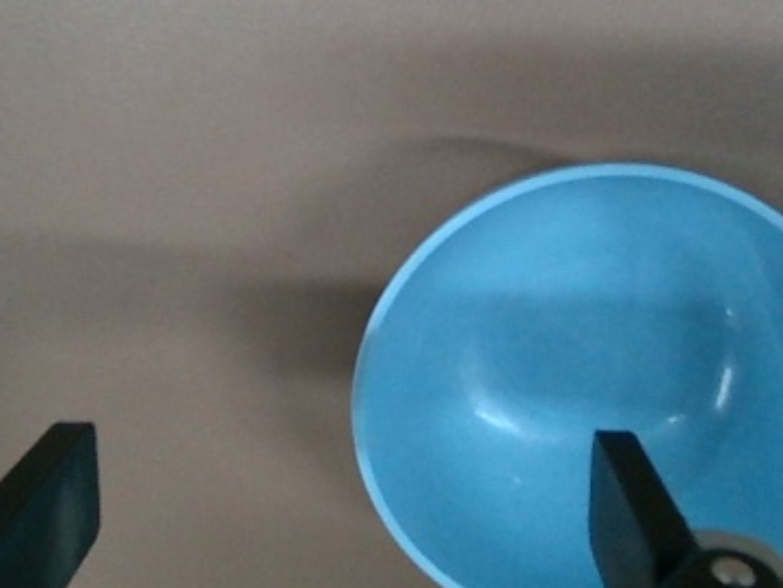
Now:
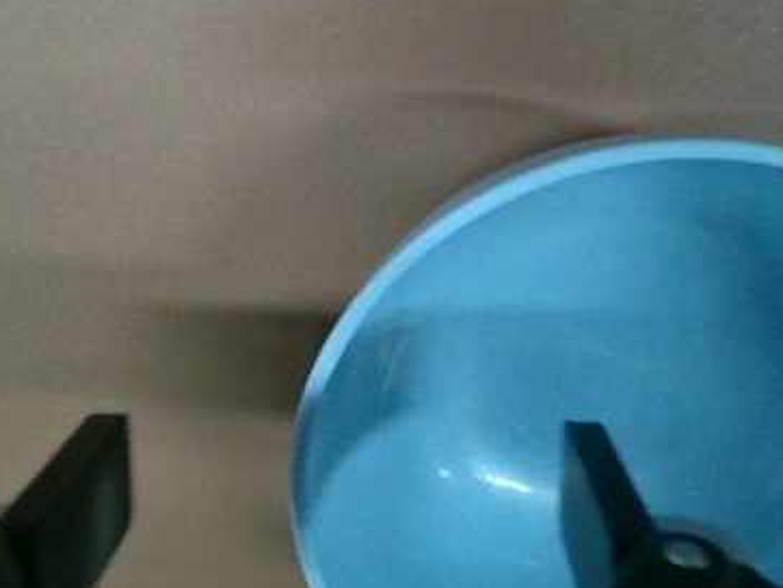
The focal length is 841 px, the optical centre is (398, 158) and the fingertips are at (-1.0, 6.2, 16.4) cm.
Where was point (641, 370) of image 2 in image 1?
[600, 338]
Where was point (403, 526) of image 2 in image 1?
[427, 447]
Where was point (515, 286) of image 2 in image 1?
[509, 274]
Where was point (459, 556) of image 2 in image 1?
[468, 473]
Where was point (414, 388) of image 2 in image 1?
[436, 349]
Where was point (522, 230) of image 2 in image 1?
[514, 233]
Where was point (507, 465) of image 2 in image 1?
[503, 409]
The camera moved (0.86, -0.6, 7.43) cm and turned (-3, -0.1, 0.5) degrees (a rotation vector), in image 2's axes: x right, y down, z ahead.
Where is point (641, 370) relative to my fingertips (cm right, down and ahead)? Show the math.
Same point in image 1: (600, 338)
Lens distortion: small
With the camera's turn undone = (600, 338) rotated by (3, 0.1, -0.5) degrees = (601, 291)
Parallax in y = 291 - 370 = -79 px
Pixels from centre = 291 - 158 = 133 px
Depth = (focal length * move down - pixels from centre * move ahead) / parallax = (841 * (-0.6) - 133 * 7.43) / (-79) = (-504.6 - 988.19) / (-79) = -1492.79 / (-79) = 18.9 cm
Right of the camera = (x - centre x) * depth / focal length = (641 - 398) * 18.9 / 841 = 5.5 cm
Down from the camera = (y - centre y) * depth / focal length = (370 - 158) * 18.9 / 841 = 4.8 cm
From the fingertips = (right, down, depth) - fingertips = (5.5, 4.8, 18.9) - (-1.0, 6.2, 16.4) = (6.5, -1.4, 2.5) cm
Between the fingers? no
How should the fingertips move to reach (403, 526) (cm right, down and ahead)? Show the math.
Same point in image 1: (427, 447)
Lens distortion: small
With the camera's turn undone = (427, 447) rotated by (3, 0.1, -0.5) degrees = (430, 398)
Parallax in y = 398 - 526 = -128 px
Pixels from centre = 398 - 158 = 240 px
Depth = (focal length * move down - pixels from centre * move ahead) / parallax = (841 * (-0.6) - 240 * 7.43) / (-128) = (-504.6 - 1783.2) / (-128) = -2287.8 / (-128) = 17.9 cm
Right of the camera = (x - centre x) * depth / focal length = (403 - 398) * 17.9 / 841 = 0.1 cm
Down from the camera = (y - centre y) * depth / focal length = (526 - 158) * 17.9 / 841 = 7.8 cm
From the fingertips = (right, down, depth) - fingertips = (0.1, 7.8, 17.9) - (-1.0, 6.2, 16.4) = (1.1, 1.6, 1.5) cm
Between the fingers? maybe
